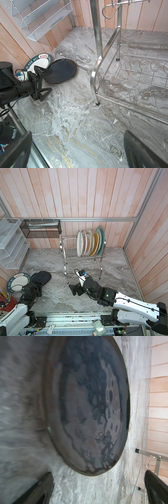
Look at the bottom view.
Is the black plate near (87, 405) or the spot at (136, 414) the nearer one? -> black plate near (87, 405)
So how far is the black plate near (87, 405) from the spot at (128, 355), in cm? -> 18.2
Quick sanity check: the spot at (115, 385) more than 8.3 cm out from the camera? (Y/N) -> Y
